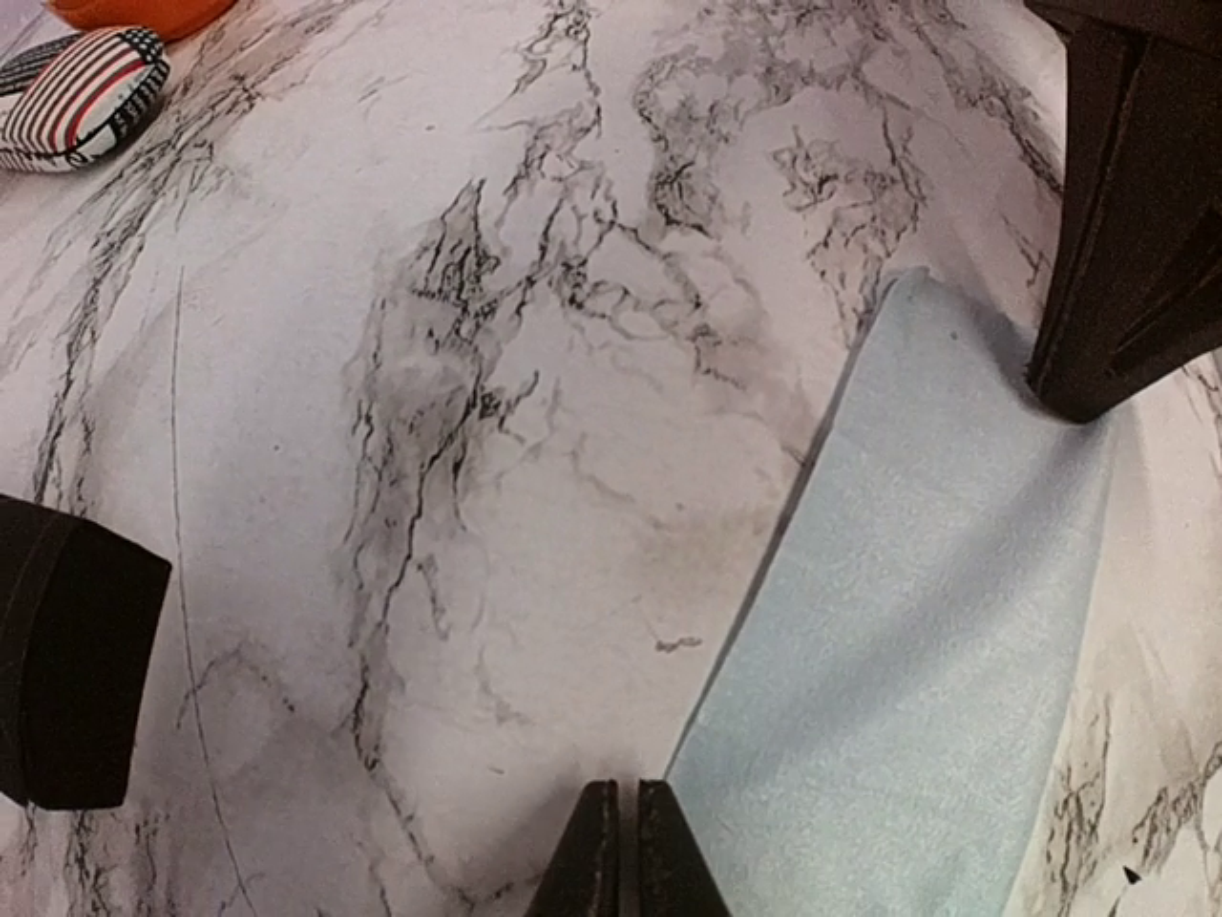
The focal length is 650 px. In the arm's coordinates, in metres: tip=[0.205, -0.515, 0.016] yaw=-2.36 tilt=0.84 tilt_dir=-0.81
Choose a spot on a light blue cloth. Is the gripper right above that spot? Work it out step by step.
Light blue cloth: pixel (860, 772)
Spot straight below the gripper: (628, 804)
Offset right in the picture ≈ 0.040 m
Offset up in the picture ≈ 0.003 m
Picture right, in the arm's axes = (cos(yaw), sin(yaw)) = (cos(-2.36), sin(-2.36)) = (-0.710, -0.704)
Picture up, in the arm's axes = (-sin(yaw), cos(yaw)) = (0.704, -0.710)
Move = offset right × picture right + offset up × picture up = 0.040 × (-0.710, -0.704) + 0.003 × (0.704, -0.710) = (-0.026, -0.030) m
Target = tip + move = (0.205, -0.515) + (-0.026, -0.030) = (0.179, -0.545) m
Length of the move = √((-0.026)² + (-0.030)²) = 0.040 m
Lined up (within 0.02 m)? 0.040 ≥ 0.02, so no
